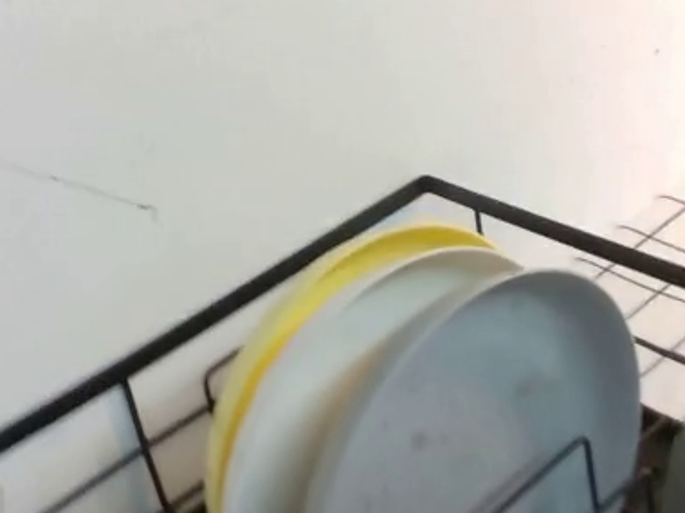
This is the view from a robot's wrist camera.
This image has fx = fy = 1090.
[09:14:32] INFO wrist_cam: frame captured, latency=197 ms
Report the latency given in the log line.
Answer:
197 ms
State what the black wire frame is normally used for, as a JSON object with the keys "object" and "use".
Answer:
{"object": "dish rack", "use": "holding washed dishes while they drain and dry"}
Depth reading at pixel (316, 233)?
Answer:
Roughly 22.5 inches
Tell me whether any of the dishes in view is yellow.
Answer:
Yes, the dish at the back is yellow.
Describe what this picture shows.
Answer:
Several round plates stand upright in a black wire rack against a pale wall.
I want to know how far the rack at (276, 274) is from the camera.
Answer:
Roughly 22.0 inches
